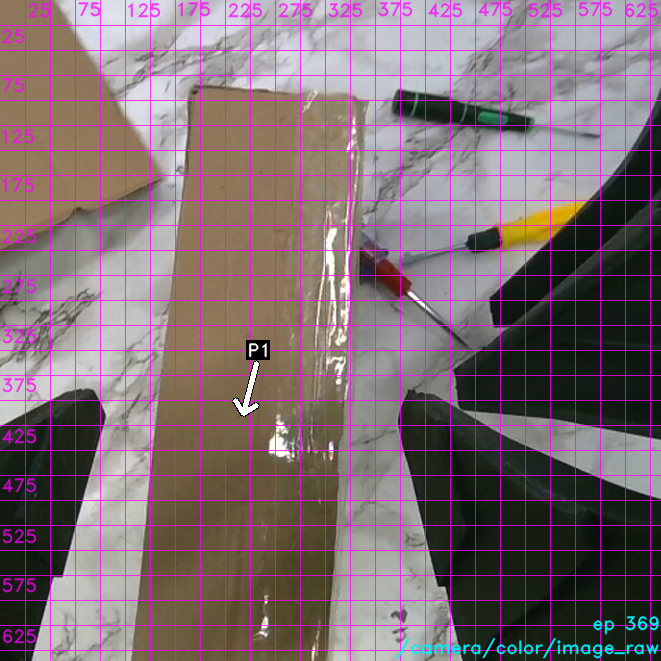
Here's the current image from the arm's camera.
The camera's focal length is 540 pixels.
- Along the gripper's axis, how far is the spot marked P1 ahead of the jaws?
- ~11 mm
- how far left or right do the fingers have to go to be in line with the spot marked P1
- left 3 mm
